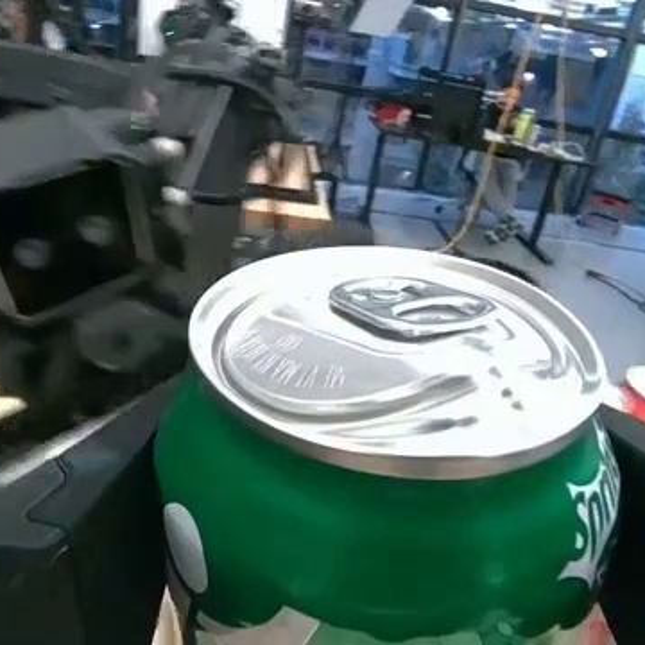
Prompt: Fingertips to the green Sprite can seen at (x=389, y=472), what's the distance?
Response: 52 millimetres

